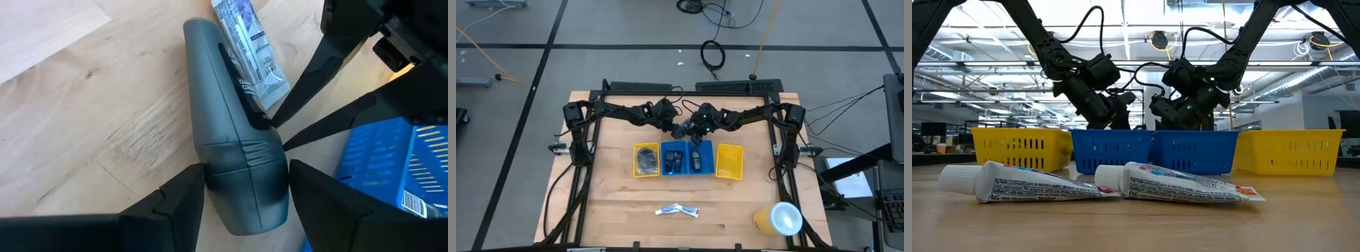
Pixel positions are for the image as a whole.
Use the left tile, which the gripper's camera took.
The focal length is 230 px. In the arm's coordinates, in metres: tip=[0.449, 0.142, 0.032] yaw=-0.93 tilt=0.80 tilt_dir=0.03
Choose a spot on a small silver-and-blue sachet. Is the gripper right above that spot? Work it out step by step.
Small silver-and-blue sachet: at (245, 35)
Going straight down, the gripper lands at: (246, 167)
Error right in the picture ≈ 0.013 m
Error up in the picture ≈ 0.091 m
Picture right, in the arm's axes = (cos(yaw), sin(yaw)) = (cos(-0.93), sin(-0.93)) = (0.598, -0.802)
Picture up, in the arm's axes = (-sin(yaw), cos(yaw)) = (0.802, 0.598)
Move = error right × picture right + error up × picture up = 0.013 × (0.598, -0.802) + 0.091 × (0.802, 0.598) = (0.081, 0.044) m
Target = tip + move = (0.449, 0.142) + (0.081, 0.044) = (0.530, 0.186) m
Distance to move = √(0.081² + 0.044²) = 0.092 m
Lined up (within 0.02 m)? 0.092 ≥ 0.02, so no
